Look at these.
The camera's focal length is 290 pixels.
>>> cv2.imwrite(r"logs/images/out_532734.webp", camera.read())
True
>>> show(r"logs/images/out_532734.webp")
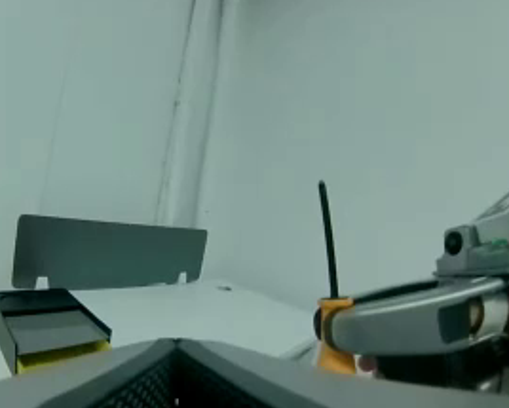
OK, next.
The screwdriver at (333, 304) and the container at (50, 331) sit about 22.2 inches from each other.
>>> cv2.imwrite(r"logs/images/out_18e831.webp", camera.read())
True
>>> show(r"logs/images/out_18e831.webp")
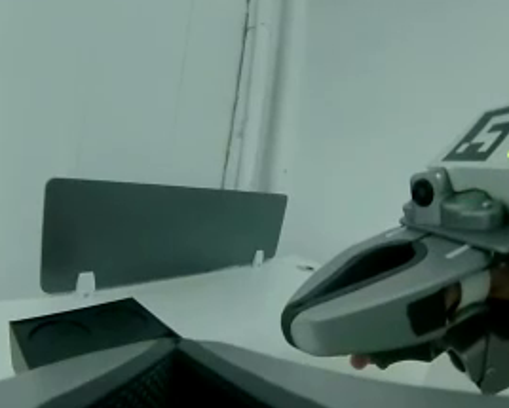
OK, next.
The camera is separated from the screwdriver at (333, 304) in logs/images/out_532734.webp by 6.6 inches.
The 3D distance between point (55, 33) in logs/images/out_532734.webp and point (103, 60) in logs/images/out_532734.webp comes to 8.2 inches.
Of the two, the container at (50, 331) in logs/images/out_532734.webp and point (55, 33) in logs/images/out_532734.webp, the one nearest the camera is the container at (50, 331) in logs/images/out_532734.webp.
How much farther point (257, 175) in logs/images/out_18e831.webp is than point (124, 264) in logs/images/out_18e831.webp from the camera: 20.1 inches.
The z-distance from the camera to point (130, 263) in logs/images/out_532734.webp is 38.7 inches.
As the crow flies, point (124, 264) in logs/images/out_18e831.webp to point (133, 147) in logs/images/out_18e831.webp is 11.7 inches.
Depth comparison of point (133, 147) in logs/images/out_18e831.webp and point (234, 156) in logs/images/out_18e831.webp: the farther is point (234, 156) in logs/images/out_18e831.webp.
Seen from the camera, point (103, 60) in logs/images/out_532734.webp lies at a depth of 36.2 inches.
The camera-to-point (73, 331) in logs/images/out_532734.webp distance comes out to 19.0 inches.
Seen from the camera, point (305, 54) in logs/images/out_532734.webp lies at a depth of 51.0 inches.
